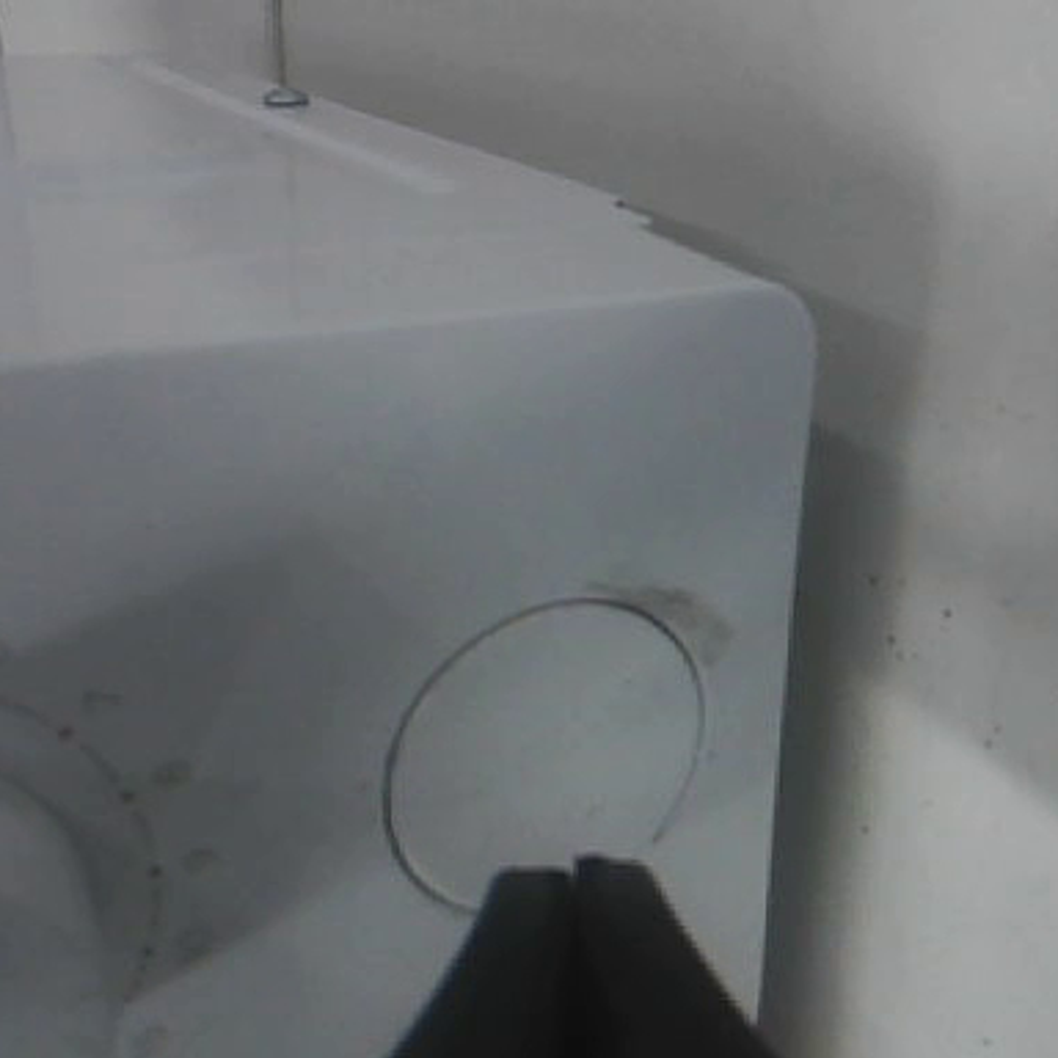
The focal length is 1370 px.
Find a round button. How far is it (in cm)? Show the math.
Location: (544, 745)
Endpoints: (384, 795), (704, 691)
Span in pixels = √((704 - 384)² + (795 - 691)²) = 336 px
True span ≈ 3.5 cm
Depth = focal length · true span / span in pixels = 1370 · 3.5 / 336 = 14.3 cm
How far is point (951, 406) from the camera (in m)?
0.141
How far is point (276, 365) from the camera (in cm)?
11.3
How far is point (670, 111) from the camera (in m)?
0.181
